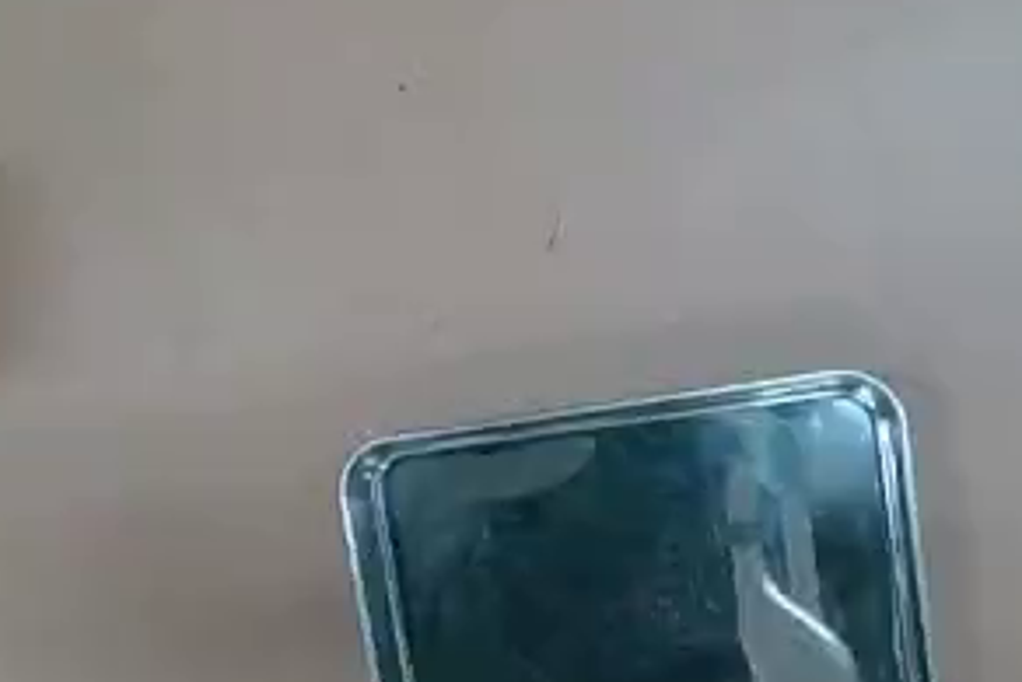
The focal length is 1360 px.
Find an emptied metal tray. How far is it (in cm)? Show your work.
Location: (645, 606)
Edge pixels: (370, 646), (923, 584)
Apparent size = sqrt((923 - 370)**2 + (646 - 584)**2) = 556 px
True size ~ 26.4 cm
Depth = focal length * true size / apparent size = 1360 * 26.4 / 556 = 64.6 cm
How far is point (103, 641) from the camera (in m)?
0.71
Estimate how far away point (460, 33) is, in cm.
62.5
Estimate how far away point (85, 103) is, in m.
0.67
